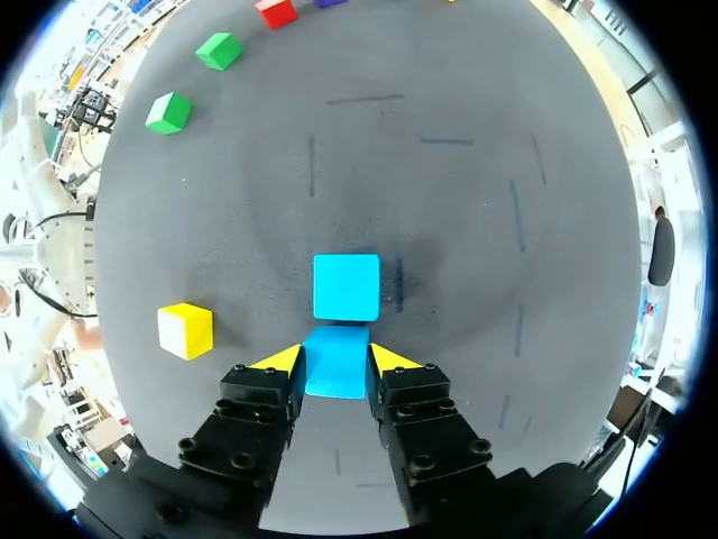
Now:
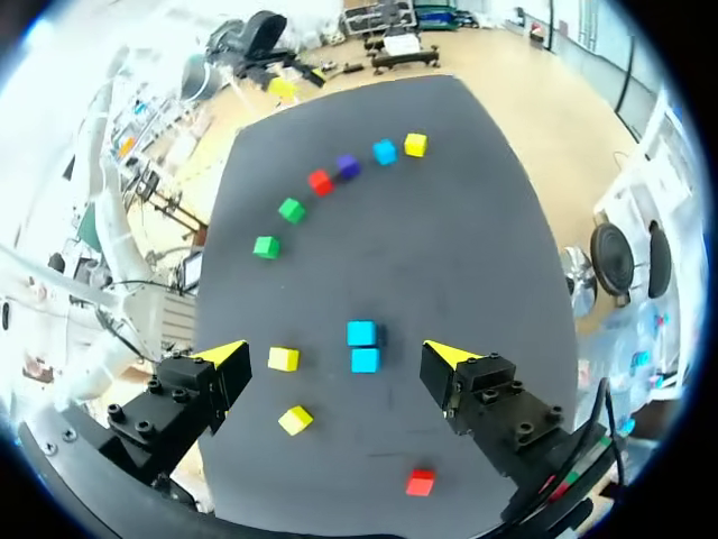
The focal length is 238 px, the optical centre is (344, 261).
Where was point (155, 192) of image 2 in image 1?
[103, 115]
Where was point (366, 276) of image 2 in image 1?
[353, 141]
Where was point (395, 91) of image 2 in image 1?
out of view
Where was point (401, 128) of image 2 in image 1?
out of view
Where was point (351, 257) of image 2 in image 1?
[321, 105]
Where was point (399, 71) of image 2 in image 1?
out of view
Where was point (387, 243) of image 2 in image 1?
[401, 84]
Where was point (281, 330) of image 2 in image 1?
[179, 264]
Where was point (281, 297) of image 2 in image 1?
[180, 196]
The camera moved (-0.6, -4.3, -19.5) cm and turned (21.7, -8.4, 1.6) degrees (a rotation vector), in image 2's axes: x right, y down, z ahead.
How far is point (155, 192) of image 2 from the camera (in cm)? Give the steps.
In image 1: (103, 115)
Lens distortion: too large to triangulate
Depth by eye ≈ 159.4 cm
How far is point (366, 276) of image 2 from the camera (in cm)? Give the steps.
In image 1: (353, 141)
Lens distortion: too large to triangulate
Depth by eye ≈ 34.7 cm
